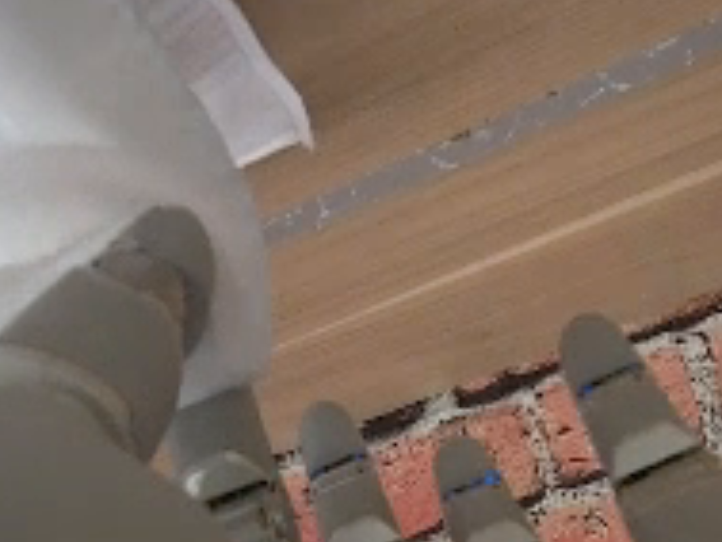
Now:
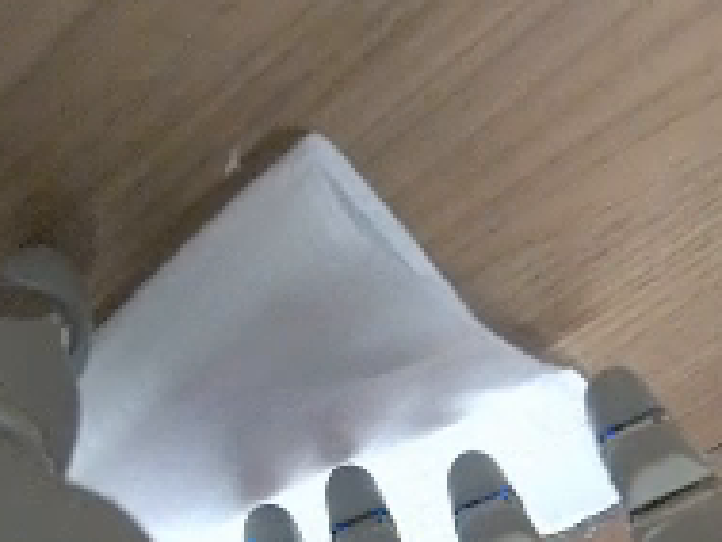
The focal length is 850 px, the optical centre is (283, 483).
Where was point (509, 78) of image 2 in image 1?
out of view
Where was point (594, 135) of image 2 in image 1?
out of view
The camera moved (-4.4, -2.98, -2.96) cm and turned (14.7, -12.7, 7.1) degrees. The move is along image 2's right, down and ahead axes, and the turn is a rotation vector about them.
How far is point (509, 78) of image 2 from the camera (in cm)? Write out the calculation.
In image 1: out of view, so can't triangulate
Estimated depth ≈ 14.5 cm
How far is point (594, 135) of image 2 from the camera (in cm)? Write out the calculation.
In image 1: out of view, so can't triangulate
Estimated depth ≈ 16.1 cm
